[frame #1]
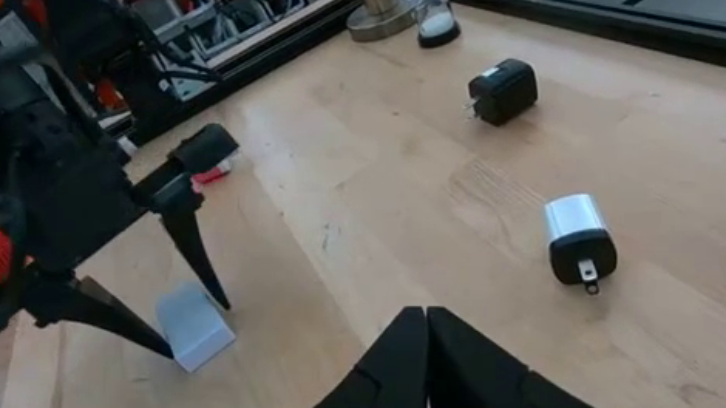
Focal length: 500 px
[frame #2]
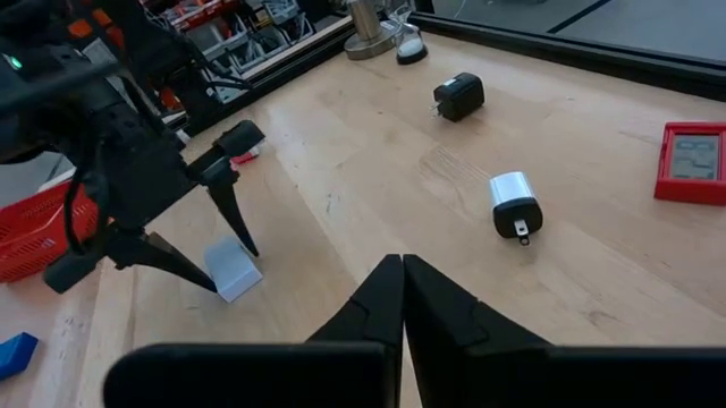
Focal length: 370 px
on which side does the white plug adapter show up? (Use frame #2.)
right
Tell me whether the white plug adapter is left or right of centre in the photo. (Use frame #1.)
right
